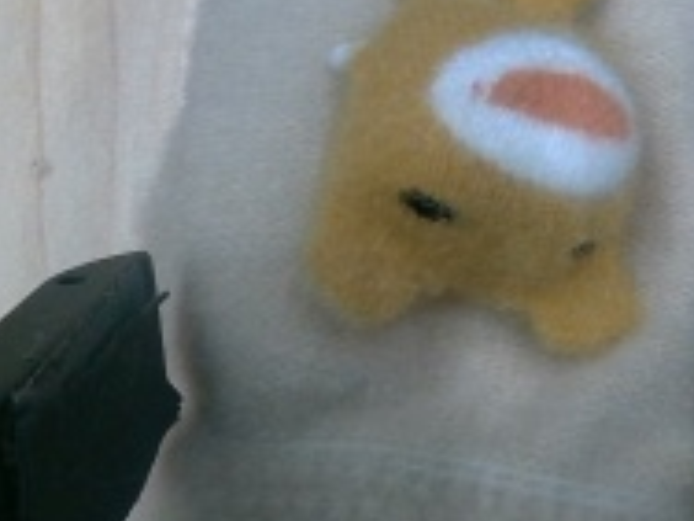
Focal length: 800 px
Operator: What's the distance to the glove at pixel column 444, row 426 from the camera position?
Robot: 94 millimeters
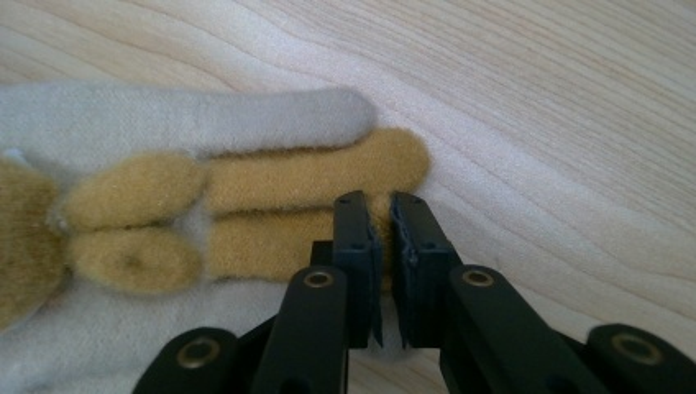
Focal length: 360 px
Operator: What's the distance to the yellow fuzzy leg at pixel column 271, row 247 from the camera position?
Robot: 89 millimeters
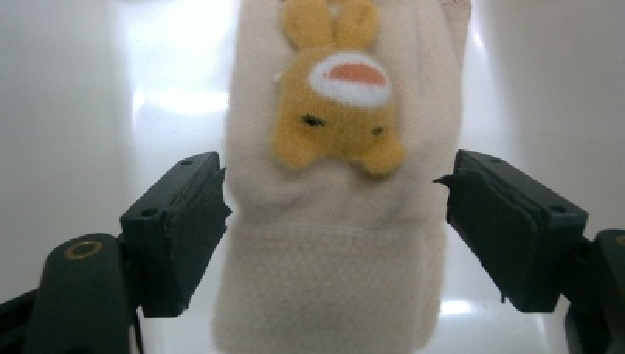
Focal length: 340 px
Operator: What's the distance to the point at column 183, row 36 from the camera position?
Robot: 165 millimeters
